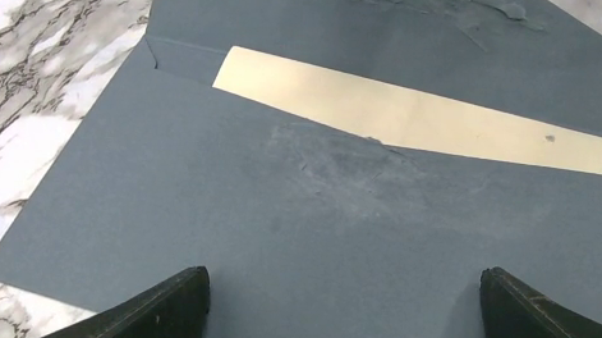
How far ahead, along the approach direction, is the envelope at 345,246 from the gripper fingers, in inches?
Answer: 0.5 inches
